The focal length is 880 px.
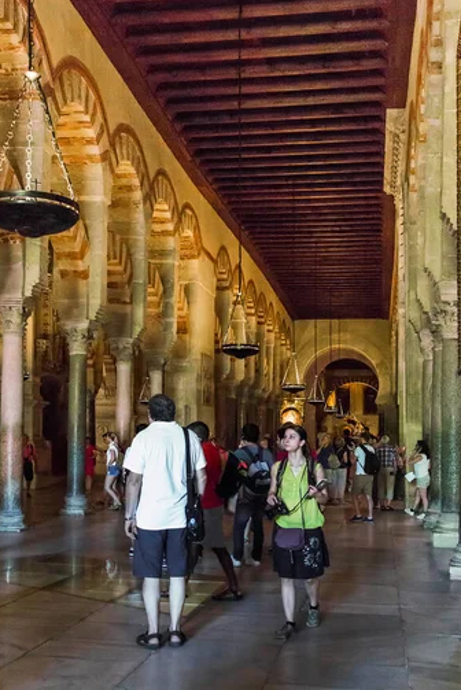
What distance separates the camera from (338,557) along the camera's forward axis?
725cm

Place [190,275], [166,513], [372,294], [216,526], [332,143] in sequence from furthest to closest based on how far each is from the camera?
[372,294] → [190,275] → [332,143] → [216,526] → [166,513]

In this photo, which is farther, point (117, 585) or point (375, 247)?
point (375, 247)

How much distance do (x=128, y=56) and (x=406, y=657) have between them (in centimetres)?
777

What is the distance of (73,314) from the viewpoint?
10581mm

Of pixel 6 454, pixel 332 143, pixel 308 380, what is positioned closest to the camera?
pixel 6 454

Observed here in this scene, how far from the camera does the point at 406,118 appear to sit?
430 inches

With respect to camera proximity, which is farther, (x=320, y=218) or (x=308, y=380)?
(x=308, y=380)

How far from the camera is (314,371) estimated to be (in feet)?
98.2

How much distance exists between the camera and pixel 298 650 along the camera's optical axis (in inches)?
161

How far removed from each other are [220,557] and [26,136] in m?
4.75

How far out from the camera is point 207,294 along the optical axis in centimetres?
1579

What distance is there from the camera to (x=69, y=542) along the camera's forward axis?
7.96 m

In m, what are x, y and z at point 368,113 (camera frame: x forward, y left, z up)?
(11.28, -1.77, 2.98)

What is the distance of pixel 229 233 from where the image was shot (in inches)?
696

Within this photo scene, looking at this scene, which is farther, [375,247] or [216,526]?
[375,247]

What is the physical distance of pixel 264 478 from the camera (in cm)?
627

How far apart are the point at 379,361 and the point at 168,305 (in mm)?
16099

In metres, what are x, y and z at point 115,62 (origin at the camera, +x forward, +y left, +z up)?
(10.07, 1.31, 3.23)

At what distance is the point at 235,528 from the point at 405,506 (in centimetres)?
596

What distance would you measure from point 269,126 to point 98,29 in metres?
3.31

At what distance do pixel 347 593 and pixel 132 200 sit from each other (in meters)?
7.15

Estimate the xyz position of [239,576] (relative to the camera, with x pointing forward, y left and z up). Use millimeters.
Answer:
(6227, -64, -1654)
